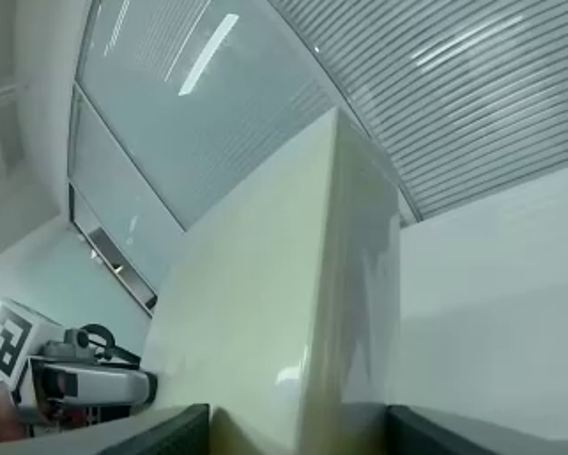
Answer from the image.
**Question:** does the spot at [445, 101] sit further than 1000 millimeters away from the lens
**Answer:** No

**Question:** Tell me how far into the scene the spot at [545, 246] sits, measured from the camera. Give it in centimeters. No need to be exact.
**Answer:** ~30 centimeters

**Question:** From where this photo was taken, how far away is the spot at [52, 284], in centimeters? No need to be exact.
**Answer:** ~223 centimeters

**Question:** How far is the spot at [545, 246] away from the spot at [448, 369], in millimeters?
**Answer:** ~251 millimeters

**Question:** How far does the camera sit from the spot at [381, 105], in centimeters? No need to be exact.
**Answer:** ~66 centimeters

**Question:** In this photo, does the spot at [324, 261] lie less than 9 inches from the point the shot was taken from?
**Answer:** Yes

